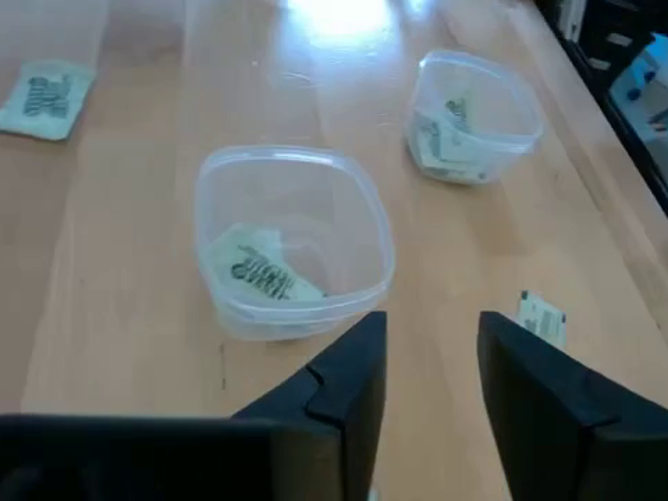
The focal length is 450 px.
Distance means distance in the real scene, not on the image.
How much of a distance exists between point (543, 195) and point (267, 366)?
263mm

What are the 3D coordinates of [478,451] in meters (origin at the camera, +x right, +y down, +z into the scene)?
(0.072, 0.101, 0.217)

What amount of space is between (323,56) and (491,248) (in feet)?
0.680

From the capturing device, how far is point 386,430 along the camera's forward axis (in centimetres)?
21.2

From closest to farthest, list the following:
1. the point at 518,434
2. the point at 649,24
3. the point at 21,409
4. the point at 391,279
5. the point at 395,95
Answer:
the point at 518,434 → the point at 21,409 → the point at 391,279 → the point at 395,95 → the point at 649,24

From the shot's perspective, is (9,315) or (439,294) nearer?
(9,315)

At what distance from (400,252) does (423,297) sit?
32mm

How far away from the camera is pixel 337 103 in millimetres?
342

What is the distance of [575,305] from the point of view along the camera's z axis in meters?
0.293

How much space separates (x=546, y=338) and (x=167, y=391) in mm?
215

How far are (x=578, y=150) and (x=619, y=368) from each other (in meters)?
0.222

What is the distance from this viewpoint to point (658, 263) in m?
0.346

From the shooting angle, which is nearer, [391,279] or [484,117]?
[391,279]

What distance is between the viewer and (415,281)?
268 mm

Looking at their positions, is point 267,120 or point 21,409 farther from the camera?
point 267,120

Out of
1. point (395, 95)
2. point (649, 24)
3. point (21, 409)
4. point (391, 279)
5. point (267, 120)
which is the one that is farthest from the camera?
point (649, 24)

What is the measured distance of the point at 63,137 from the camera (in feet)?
0.854

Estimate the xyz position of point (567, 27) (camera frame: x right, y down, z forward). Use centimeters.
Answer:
(29.5, -28.4, 54.3)

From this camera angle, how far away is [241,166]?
0.240 m

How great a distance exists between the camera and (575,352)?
0.269m

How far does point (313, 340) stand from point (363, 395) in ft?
0.530

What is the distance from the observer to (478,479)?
20.9cm

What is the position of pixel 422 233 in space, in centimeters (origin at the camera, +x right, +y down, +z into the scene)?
(5.9, -1.1, 29.3)
